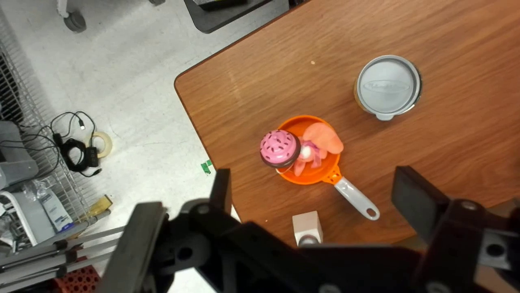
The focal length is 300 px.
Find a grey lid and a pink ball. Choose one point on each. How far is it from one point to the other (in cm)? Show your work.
Grey lid: at (387, 84), depth ≈ 33.1 cm
Pink ball: at (278, 147), depth ≈ 34.0 cm
Gap in the image plane ≈ 13.9 cm
Depth gap = 34.0 - 33.1 = 0.9 cm
Distance = √(gap in the image plane² + depth gap²) = √(13.9² + 0.9²) = 13.9 cm
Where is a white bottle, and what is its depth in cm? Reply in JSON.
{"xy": [306, 222], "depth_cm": 38.4}
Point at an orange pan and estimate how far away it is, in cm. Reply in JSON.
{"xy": [298, 124], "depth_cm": 39.3}
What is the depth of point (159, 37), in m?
1.207
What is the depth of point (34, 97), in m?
1.321
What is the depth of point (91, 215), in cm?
123.6
